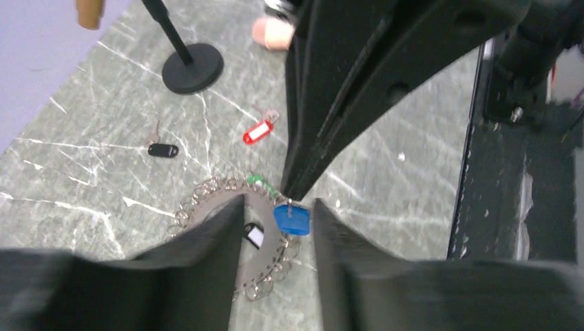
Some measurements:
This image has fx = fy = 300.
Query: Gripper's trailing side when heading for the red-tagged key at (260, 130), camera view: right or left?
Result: right
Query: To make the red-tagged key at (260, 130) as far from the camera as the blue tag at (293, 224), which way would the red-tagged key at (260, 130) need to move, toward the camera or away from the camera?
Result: toward the camera
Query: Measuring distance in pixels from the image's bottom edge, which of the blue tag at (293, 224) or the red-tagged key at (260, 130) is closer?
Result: the blue tag
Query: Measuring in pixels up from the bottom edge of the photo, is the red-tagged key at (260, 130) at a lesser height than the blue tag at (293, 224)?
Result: no
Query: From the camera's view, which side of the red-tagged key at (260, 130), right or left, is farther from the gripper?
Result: left
